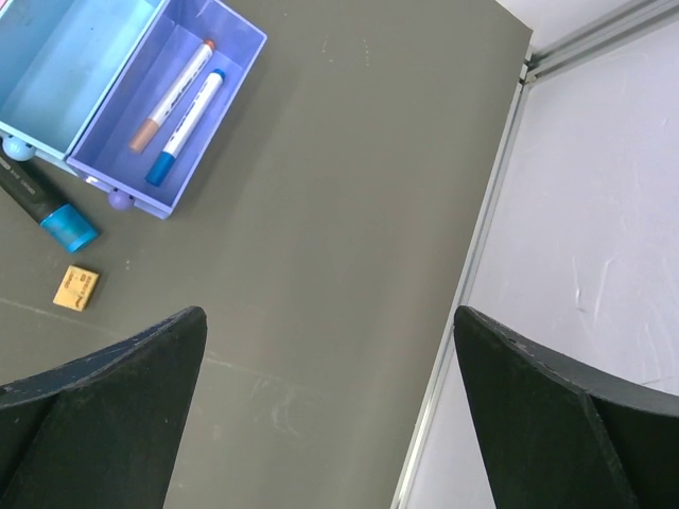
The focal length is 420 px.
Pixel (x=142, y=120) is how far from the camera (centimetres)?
36.1 cm
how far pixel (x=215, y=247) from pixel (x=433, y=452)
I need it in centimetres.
33.9 cm
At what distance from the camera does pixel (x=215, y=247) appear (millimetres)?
392 mm
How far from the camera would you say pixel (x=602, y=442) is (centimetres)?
6.7 cm
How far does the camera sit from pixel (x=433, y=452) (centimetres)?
48.1 cm
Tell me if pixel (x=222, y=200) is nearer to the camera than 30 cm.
no
